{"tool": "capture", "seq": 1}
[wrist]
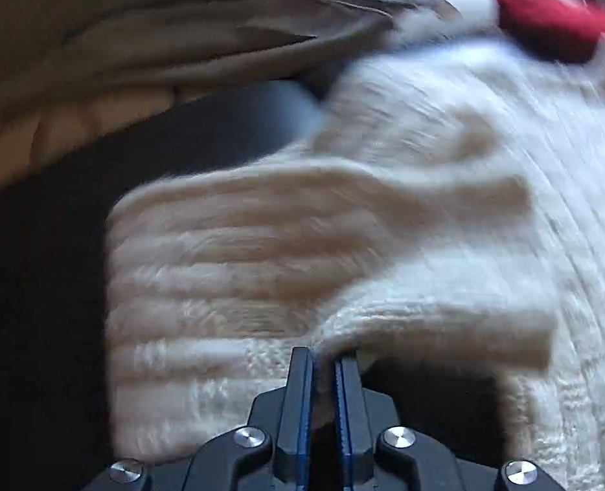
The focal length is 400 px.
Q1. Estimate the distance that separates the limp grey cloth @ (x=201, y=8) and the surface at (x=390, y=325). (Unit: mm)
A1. 613

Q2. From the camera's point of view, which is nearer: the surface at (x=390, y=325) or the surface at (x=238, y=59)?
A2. surface at (x=390, y=325)

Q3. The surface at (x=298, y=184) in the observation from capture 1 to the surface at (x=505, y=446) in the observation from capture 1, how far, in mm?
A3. 132

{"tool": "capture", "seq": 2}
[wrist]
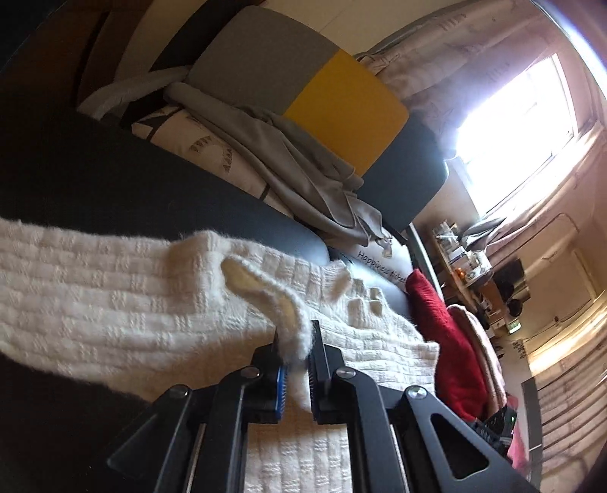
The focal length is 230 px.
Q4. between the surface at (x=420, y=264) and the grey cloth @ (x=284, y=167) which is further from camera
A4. surface at (x=420, y=264)

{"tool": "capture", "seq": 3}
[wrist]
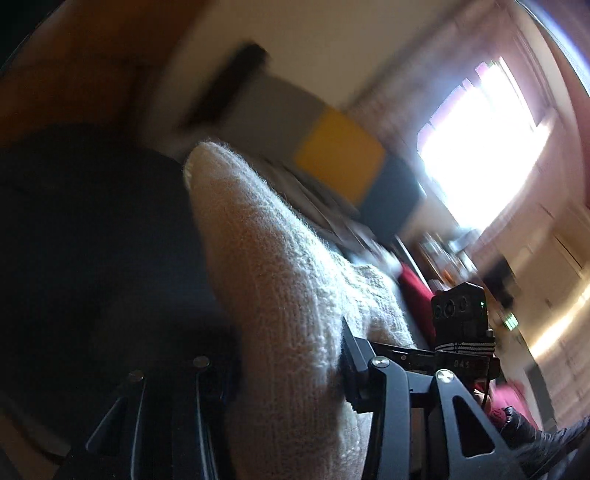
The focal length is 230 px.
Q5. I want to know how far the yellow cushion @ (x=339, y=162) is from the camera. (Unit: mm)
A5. 999

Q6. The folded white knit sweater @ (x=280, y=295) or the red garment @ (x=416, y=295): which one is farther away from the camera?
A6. red garment

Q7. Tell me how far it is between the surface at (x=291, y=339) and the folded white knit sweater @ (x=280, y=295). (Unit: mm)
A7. 18

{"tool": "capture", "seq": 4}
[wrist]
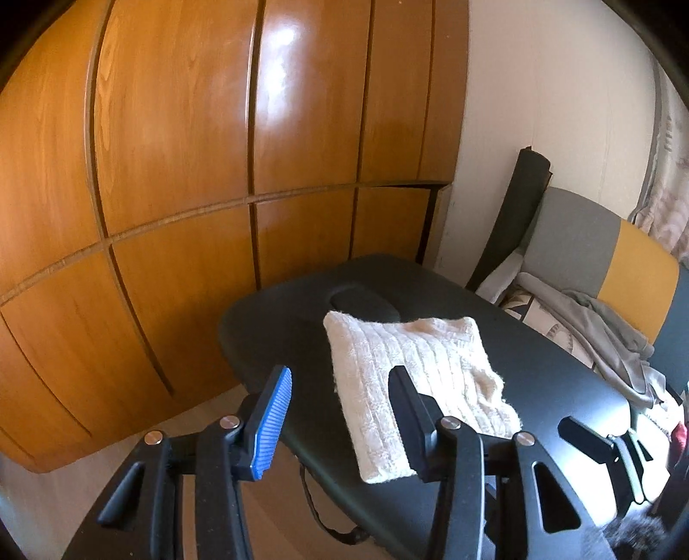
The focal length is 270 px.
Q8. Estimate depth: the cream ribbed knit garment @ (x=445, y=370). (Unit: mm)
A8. 304

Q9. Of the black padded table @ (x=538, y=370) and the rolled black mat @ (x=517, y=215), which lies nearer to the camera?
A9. black padded table

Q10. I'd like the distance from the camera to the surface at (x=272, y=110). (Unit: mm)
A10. 472

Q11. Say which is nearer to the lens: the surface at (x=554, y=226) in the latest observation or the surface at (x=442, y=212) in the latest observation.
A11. surface at (x=554, y=226) in the latest observation

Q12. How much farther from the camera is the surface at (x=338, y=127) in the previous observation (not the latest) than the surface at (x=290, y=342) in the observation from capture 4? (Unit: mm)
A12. 472

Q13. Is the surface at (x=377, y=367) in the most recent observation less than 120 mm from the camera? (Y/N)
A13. N

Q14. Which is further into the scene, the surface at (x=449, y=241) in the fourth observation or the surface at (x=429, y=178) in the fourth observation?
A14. surface at (x=449, y=241) in the fourth observation

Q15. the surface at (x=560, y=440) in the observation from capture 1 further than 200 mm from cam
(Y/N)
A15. N

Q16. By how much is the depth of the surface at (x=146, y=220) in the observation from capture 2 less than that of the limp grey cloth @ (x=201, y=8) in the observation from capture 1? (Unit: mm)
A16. 339

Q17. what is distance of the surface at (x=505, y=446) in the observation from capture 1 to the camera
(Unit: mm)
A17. 115

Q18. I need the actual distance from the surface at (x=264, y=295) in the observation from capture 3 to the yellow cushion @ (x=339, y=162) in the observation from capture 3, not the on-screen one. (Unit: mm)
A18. 1047

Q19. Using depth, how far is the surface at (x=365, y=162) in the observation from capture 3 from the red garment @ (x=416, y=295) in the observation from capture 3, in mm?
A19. 707

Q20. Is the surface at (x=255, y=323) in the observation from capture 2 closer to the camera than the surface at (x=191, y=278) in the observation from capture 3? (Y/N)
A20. Y

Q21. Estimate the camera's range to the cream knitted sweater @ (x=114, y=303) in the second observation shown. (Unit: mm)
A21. 127

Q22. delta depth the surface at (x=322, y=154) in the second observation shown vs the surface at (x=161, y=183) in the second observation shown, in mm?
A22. 438

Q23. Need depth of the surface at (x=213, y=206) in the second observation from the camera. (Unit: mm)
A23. 277

